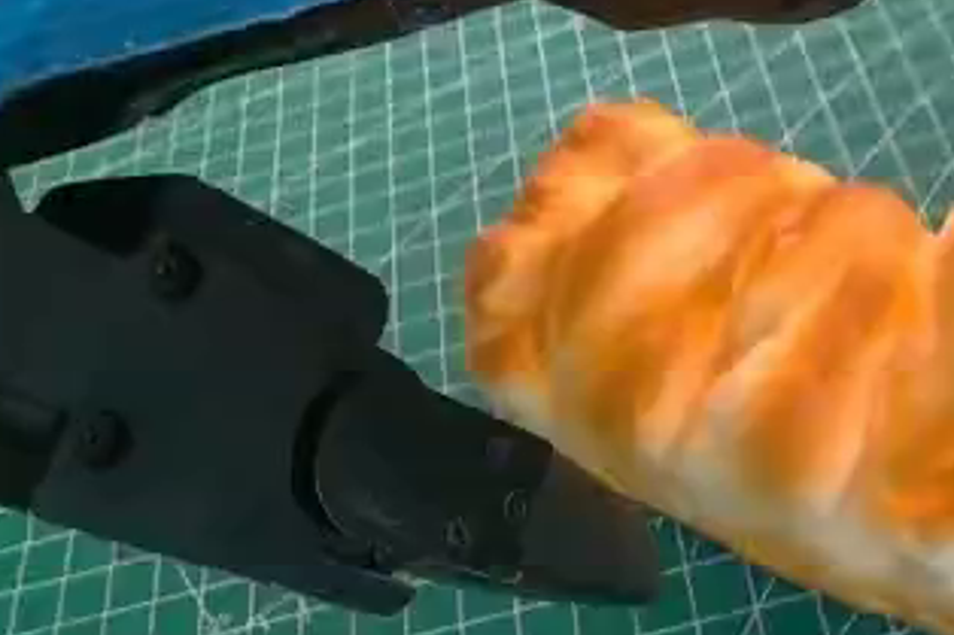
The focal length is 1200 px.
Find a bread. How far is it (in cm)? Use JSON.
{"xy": [900, 411], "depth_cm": 15.5}
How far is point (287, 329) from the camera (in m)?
0.093
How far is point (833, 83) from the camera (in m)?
0.257
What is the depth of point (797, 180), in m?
0.177
